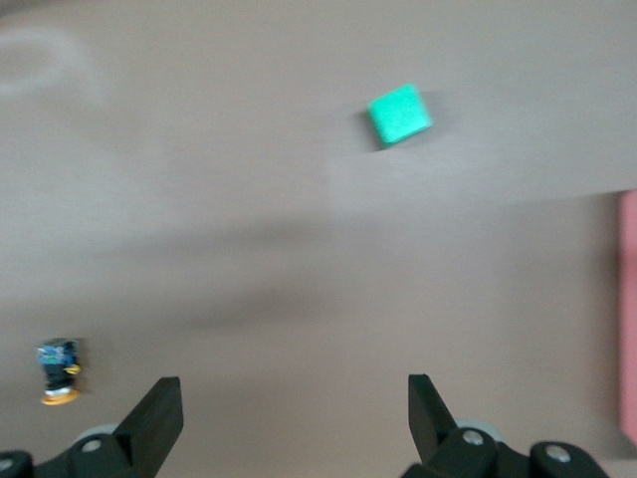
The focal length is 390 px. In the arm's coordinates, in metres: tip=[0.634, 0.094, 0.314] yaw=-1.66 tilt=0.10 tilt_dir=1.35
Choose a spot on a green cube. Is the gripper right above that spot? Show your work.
Green cube: at (399, 114)
Going straight down, the gripper lands at: (336, 262)
Gap right in the image ≈ 0.072 m
Gap up in the image ≈ 0.167 m
Image right, in the arm's axes = (cos(yaw), sin(yaw)) = (cos(-1.66), sin(-1.66)) = (-0.089, -0.996)
Image up, in the arm's axes = (-sin(yaw), cos(yaw)) = (0.996, -0.089)
Move = gap right · image right + gap up · image up = 0.072 · (-0.089, -0.996) + 0.167 · (0.996, -0.089) = (0.160, -0.087) m
Target = tip + move = (0.634, 0.094) + (0.160, -0.087) = (0.794, 0.007) m
Length of the move = √(0.160² + (-0.087)²) = 0.182 m
Lined up (within 0.02 m)? 0.182 ≥ 0.02, so no
